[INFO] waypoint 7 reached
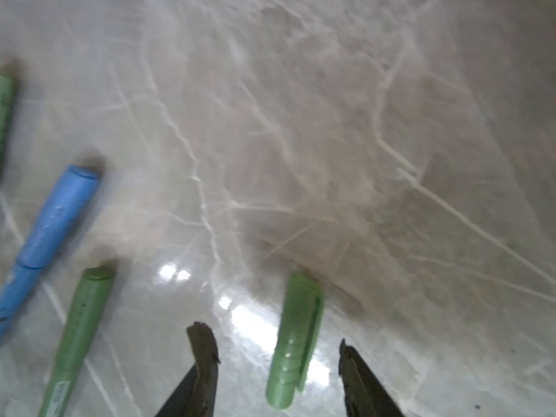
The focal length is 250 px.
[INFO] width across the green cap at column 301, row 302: 1.8 centimeters.
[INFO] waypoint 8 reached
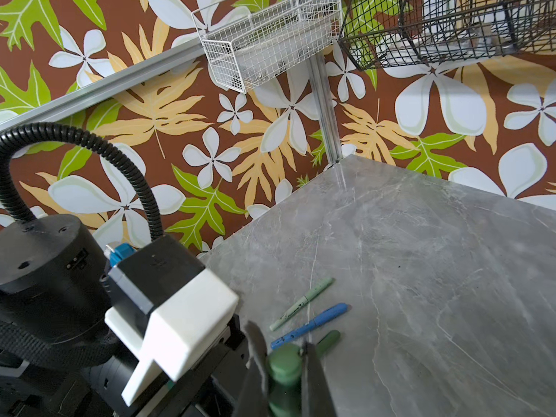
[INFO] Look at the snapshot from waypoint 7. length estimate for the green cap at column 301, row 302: 6.4 centimeters.
